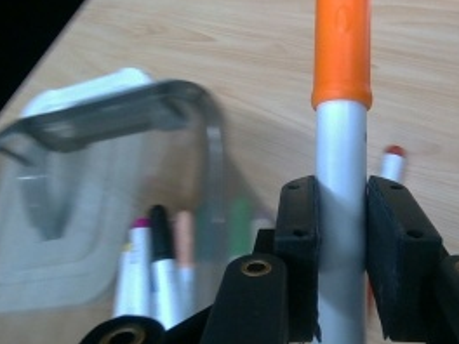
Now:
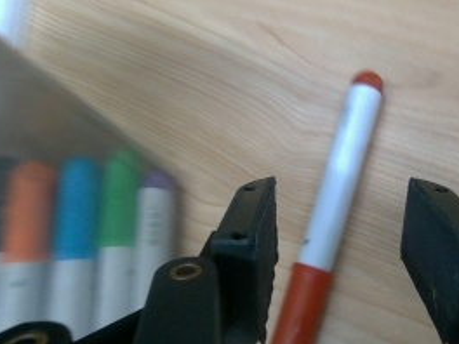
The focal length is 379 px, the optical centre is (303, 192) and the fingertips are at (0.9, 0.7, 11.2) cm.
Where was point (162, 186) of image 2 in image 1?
[266, 218]
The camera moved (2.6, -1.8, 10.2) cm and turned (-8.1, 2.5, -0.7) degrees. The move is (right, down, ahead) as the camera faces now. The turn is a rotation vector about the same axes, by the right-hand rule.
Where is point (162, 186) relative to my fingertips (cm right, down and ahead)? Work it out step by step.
Same point in image 1: (266, 218)
Lens distortion: small
Without the rotation = (266, 218) rotated by (8.1, -2.5, 0.7) degrees = (249, 164)
Disparity in x = 249 − 162 = 87 px
Pixels from centre = 249 − 303 = -54 px
Depth = (focal length × move right − pixels from centre × move ahead) / disparity = (379 × 2.6 − (-54) × 10.2) / 87 = (985.4 − (-550.8)) / 87 = 1536.2 / 87 = 17.7 cm
Right of the camera = (x − centre x) × depth / focal length = (162 − 303) × 17.7 / 379 = -6.6 cm
Down from the camera = (y − centre y) × depth / focal length = (186 − 192) × 17.7 / 379 = -0.3 cm
Offset = (right, down, depth) − fingertips = (-6.6, -0.3, 17.7) − (0.9, 0.7, 11.2) = (-7.5, -1.0, 6.5) cm
Would the fingertips close on that exact spot? no
